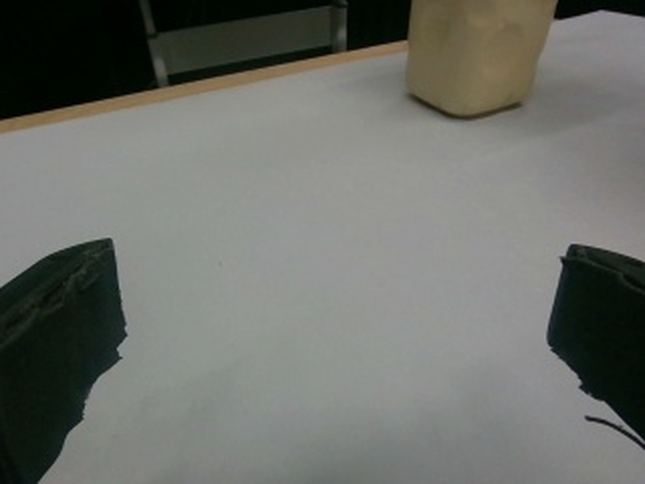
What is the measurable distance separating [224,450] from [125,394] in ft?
0.157

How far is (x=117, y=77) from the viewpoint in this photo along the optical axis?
155.0cm

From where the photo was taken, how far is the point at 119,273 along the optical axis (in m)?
0.219

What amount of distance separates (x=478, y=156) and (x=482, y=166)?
0.57 inches

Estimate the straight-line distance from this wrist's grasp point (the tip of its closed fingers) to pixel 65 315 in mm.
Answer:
63

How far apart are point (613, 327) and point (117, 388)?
165 millimetres

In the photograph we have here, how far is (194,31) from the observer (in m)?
1.575

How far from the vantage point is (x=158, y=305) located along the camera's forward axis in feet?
0.662

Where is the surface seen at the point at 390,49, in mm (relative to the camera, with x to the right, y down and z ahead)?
(87, -250, 574)

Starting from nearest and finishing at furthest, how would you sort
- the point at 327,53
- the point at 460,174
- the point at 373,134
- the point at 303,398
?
the point at 303,398, the point at 460,174, the point at 373,134, the point at 327,53

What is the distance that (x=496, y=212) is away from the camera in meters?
0.256

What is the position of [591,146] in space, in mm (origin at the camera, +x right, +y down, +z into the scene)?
(188, -67, 317)

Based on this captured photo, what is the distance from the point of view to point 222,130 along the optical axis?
1.151 ft

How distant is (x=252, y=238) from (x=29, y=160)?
20.8cm

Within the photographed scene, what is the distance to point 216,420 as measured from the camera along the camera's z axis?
0.158m

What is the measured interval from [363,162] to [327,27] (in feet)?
5.501

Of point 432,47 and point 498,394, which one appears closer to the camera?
point 498,394

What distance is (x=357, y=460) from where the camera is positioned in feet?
0.485

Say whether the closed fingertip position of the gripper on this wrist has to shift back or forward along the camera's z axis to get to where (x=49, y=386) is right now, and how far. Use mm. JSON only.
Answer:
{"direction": "back", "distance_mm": 49}

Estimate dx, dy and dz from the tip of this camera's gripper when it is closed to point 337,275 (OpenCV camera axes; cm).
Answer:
(0.5, 0.9, 10.3)

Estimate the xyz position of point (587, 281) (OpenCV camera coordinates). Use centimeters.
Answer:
(4.9, 0.7, 8.5)

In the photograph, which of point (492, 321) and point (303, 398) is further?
point (492, 321)

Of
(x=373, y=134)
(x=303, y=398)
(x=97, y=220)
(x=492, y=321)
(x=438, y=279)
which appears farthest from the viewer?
(x=373, y=134)

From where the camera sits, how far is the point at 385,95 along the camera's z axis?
1.303 feet

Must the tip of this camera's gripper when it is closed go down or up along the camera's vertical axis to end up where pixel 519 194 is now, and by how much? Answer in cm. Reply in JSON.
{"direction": "up", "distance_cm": 3.6}

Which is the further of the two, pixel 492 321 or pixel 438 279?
pixel 438 279

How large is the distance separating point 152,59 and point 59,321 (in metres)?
1.735
